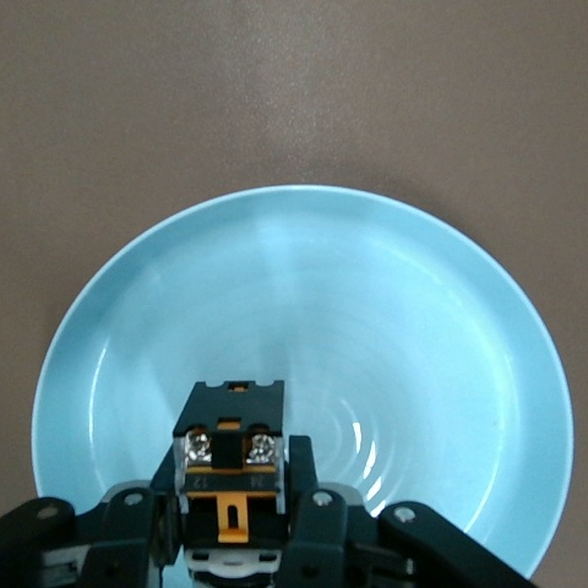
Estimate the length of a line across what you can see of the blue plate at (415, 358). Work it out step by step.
True span: about 17.1 cm
Edge pixels: (59, 328), (568, 400)
Apparent span = sqrt((568 - 59)^2 + (400 - 328)^2) = 514 px
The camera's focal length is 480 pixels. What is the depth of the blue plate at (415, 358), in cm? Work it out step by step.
Distance from the camera = focal length * true span / apparent span = 480 * 17.1 / 514 = 16.0 cm
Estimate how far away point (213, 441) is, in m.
0.120
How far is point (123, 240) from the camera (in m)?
0.172
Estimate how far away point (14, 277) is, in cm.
17.4
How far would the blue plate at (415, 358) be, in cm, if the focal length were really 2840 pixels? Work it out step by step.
Distance from the camera = focal length * true span / apparent span = 2840 * 17.1 / 514 = 94.5 cm
